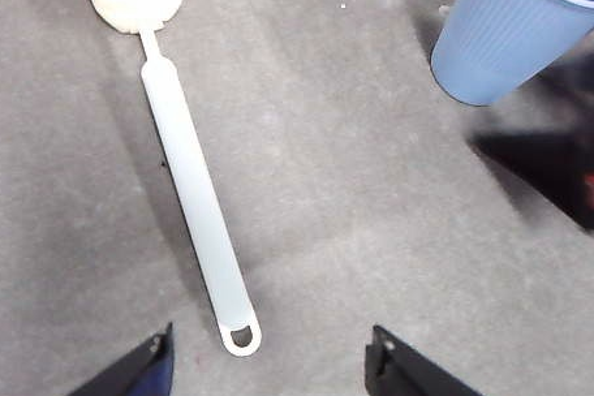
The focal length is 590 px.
How far away does the brush at 186,163 sit from the point where this was shot, in cm?

30.8

Say whether I should move up or down, in my camera's view, to point at the cup at 536,5.

up

Does the TCP fall short of the cup at 536,5 after 8 cm along its heading? (Y/N)

Y

is it lined up with the brush at 186,163 within 2 cm or not
(Y/N)

N

